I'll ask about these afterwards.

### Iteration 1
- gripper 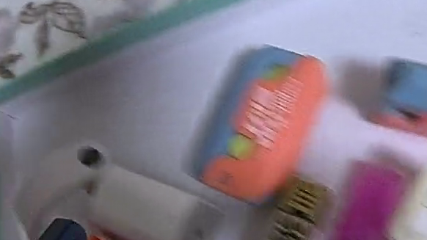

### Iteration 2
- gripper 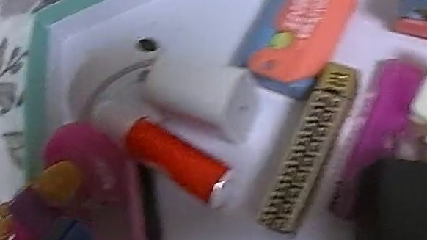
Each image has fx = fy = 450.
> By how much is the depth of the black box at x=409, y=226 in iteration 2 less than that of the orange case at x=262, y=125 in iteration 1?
35 millimeters
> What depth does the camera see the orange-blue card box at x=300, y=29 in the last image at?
220 millimeters
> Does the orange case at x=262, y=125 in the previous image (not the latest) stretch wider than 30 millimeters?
yes
